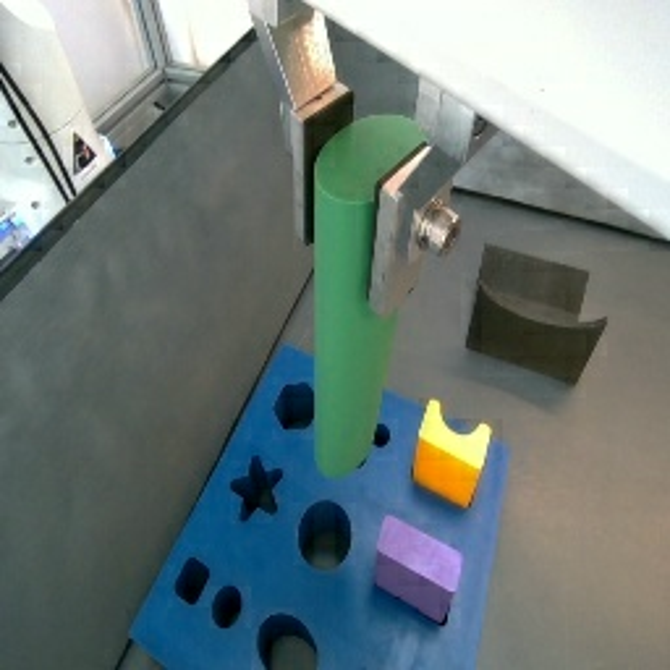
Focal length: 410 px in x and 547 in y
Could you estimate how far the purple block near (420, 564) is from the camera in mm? I'd say 262 millimeters.
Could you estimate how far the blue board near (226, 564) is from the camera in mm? I'd say 319 millimeters.
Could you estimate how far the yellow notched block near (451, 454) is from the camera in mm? I'd say 302 millimeters.
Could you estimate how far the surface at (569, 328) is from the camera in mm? I'd say 407 millimeters.
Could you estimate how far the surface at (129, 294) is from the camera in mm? I'd say 385 millimeters.
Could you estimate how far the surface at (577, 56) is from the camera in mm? I'd say 63 millimeters.
